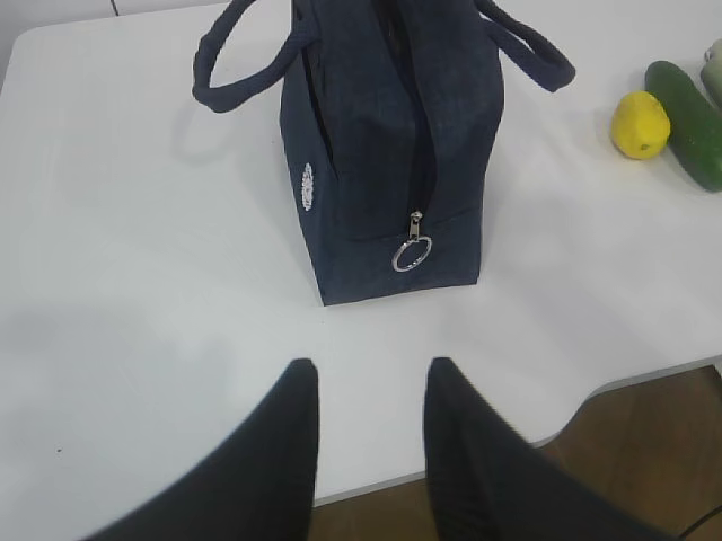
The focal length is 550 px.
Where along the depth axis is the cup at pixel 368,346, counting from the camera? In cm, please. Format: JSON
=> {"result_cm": null}
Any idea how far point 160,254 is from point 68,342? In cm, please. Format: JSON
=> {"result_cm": 9.2}
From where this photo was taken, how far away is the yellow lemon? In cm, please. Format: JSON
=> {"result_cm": 48.3}
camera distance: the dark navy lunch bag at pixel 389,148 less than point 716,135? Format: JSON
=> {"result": true}
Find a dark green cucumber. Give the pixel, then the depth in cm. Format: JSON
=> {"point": [688, 107], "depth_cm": 48.7}
